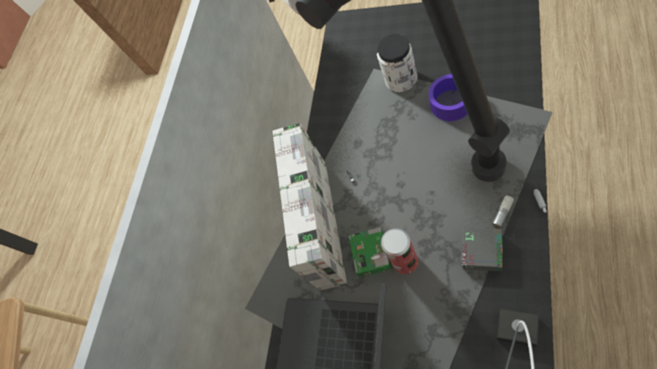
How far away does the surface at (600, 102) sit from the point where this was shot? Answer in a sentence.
The camera sees the surface at (600, 102) at a depth of 1817 millimeters.

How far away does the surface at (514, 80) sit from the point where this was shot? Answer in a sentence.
The camera sees the surface at (514, 80) at a depth of 1122 millimeters.

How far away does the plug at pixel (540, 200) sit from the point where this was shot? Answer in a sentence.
The camera sees the plug at pixel (540, 200) at a depth of 980 millimeters.

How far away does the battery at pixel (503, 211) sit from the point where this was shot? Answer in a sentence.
The camera sees the battery at pixel (503, 211) at a depth of 983 millimeters.

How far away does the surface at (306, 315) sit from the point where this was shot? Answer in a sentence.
The camera sees the surface at (306, 315) at a depth of 1013 millimeters.

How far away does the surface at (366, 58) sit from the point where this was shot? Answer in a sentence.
The camera sees the surface at (366, 58) at a depth of 1267 millimeters.

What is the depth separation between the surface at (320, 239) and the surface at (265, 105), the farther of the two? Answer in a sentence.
The distance from the camera to the surface at (265, 105) minus the distance to the surface at (320, 239) comes out to 482 millimeters.

